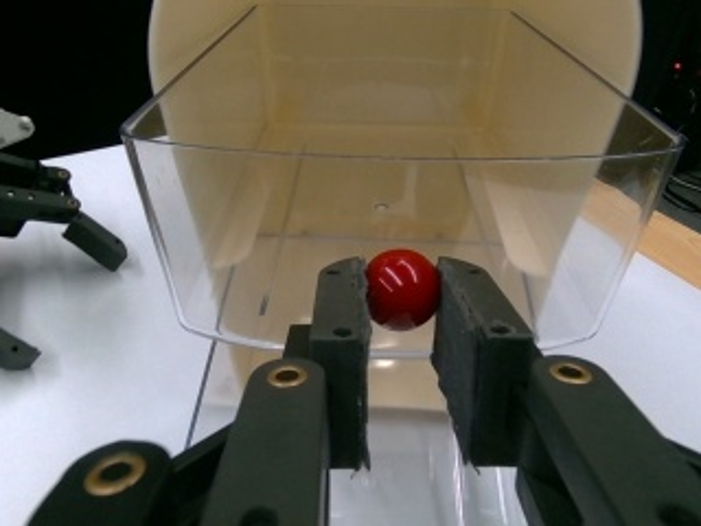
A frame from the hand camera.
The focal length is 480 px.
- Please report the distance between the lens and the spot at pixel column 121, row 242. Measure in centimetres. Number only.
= 31.9
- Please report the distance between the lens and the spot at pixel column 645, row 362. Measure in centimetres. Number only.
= 26.9
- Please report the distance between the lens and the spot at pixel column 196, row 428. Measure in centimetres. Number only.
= 23.7
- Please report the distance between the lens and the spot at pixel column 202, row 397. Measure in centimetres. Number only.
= 25.0
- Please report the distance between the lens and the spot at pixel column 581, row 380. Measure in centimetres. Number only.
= 6.7
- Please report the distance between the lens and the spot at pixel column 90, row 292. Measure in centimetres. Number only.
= 31.0
